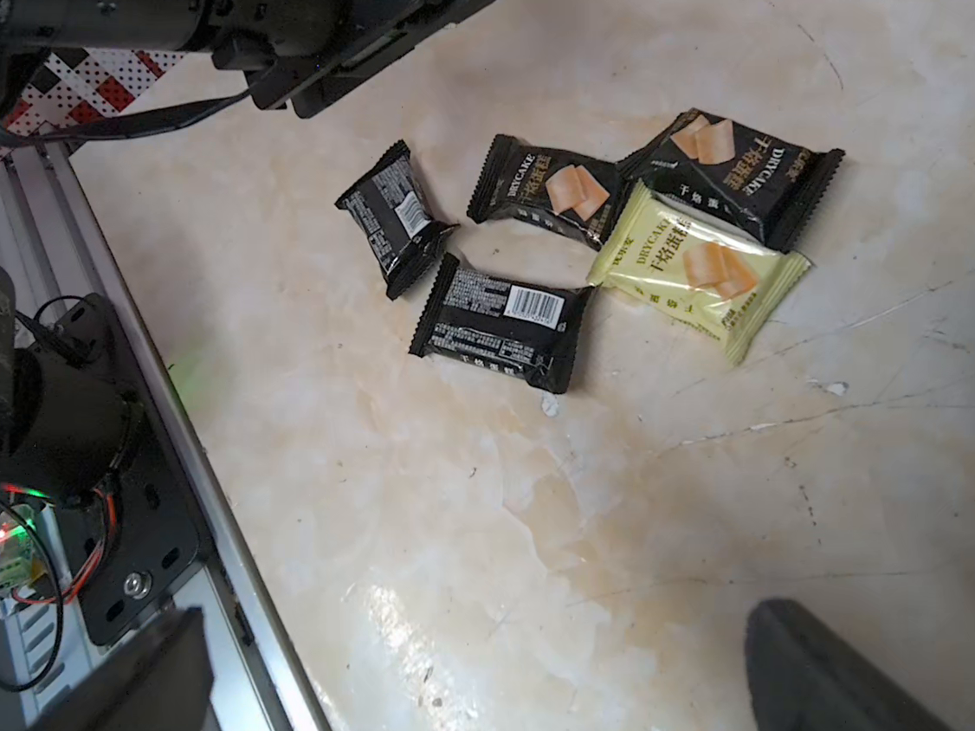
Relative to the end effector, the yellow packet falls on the right.
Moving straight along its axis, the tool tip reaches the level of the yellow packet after 18.7 cm.
